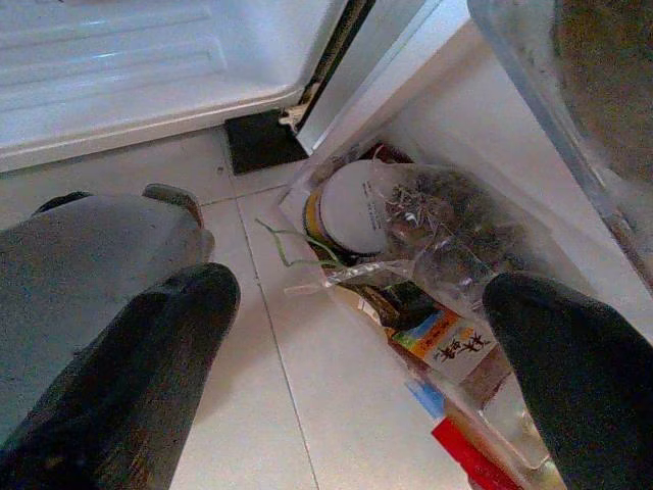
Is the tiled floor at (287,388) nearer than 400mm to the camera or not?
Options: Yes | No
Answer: No
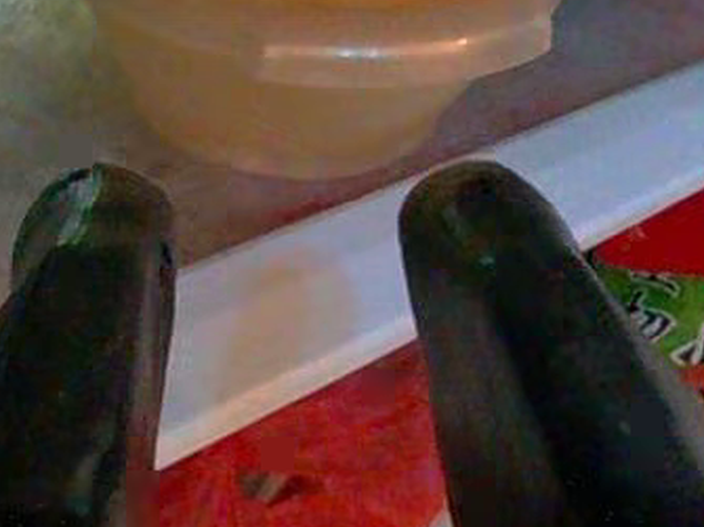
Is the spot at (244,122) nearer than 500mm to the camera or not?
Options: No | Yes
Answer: Yes
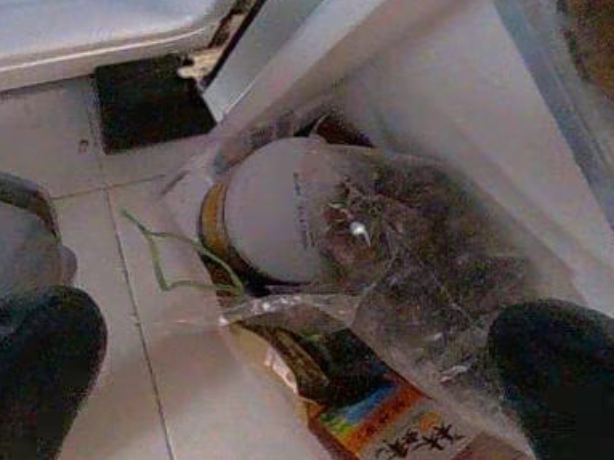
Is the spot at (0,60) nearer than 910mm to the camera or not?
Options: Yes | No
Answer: Yes
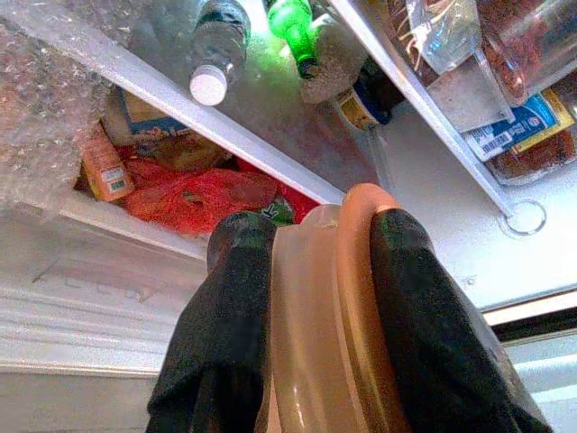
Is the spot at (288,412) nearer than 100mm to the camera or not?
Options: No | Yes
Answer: Yes
